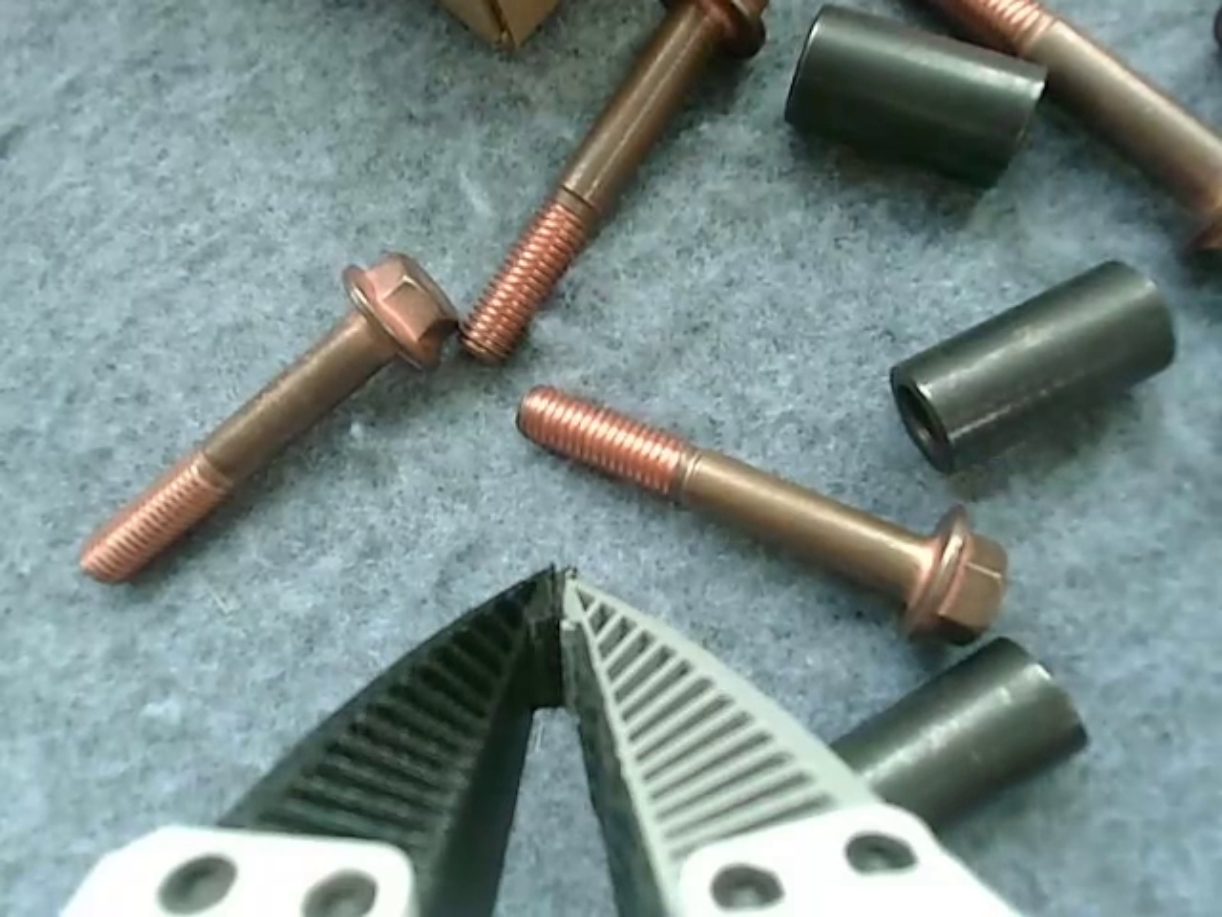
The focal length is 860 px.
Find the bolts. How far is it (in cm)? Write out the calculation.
Position in the image: (764, 509)
Edges: (575, 462), (1005, 590)
Apparent size = √((1005 − 575)² + (590 − 462)²) = 449 px
True size ≈ 6.7 cm
Depth = focal length × true size ÷ apparent size = 860 × 6.7 ÷ 449 = 12.8 cm
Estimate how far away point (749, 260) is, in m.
0.142
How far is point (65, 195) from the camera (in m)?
0.162
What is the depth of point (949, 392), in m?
0.120
